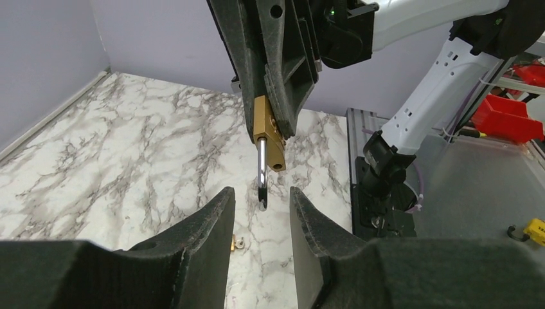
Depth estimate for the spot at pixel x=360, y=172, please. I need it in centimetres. 64.7 cm.
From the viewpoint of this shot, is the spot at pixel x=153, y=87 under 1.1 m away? Yep.
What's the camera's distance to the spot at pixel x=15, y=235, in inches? 17.8 in.
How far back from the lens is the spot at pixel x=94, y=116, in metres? 0.681 m.
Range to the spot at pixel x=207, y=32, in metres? 0.744 m.
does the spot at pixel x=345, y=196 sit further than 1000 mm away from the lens Nope.
